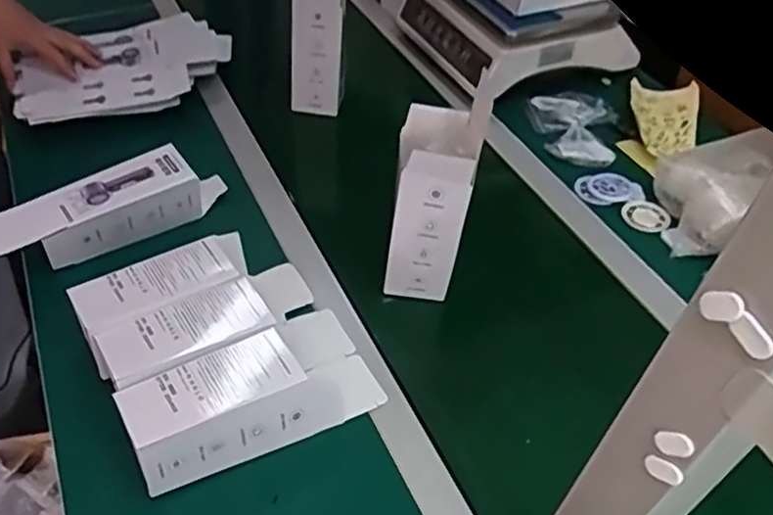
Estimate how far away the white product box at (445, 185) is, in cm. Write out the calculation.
Opposite edges: (483, 68), (429, 299)
Real size ≈ 25.2 cm
Size in the image = √((483 - 429)² + (299 - 68)²) = 237 px
Focal length ≈ 660 px
Distance = focal length · real size / size in the image = 660 · 25.2 / 237 = 70.2 cm
